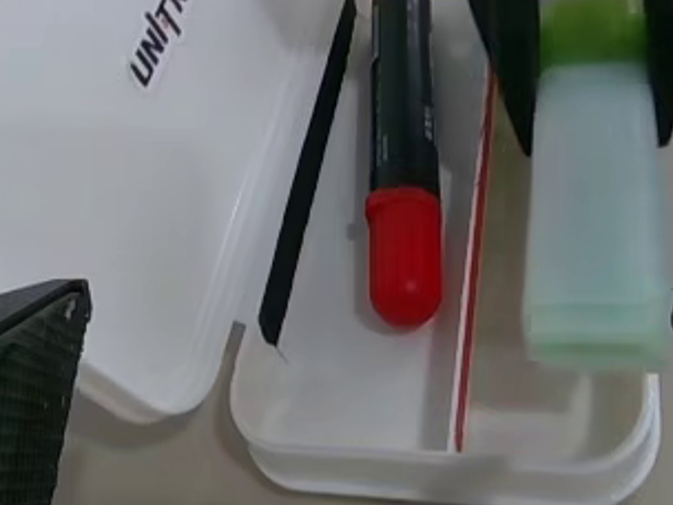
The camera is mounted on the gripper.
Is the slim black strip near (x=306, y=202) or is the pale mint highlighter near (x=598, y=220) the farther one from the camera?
The slim black strip.

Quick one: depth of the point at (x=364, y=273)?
223 millimeters.

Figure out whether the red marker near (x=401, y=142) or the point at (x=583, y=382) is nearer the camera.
The point at (x=583, y=382).

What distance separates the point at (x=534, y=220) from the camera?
188 millimeters.

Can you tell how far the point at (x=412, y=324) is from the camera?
207 millimeters.

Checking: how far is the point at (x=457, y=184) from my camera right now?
234 millimeters.

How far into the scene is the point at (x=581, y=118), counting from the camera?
196 millimeters.

